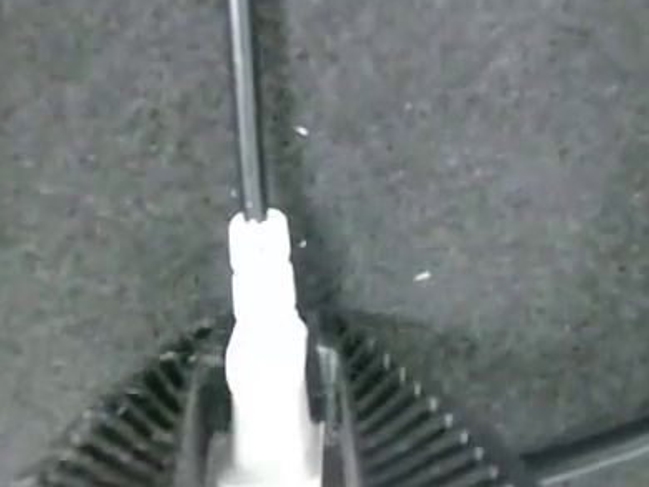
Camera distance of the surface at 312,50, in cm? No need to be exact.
It's about 10 cm away.

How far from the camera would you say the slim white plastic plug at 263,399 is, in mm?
Its depth is about 108 mm.

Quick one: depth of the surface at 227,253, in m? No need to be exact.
I'd say 0.11 m.

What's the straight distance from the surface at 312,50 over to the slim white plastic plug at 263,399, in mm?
Straight line: 49 mm.

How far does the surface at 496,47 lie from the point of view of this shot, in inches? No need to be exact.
Approximately 4 in.

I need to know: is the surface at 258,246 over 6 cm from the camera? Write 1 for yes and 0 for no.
1

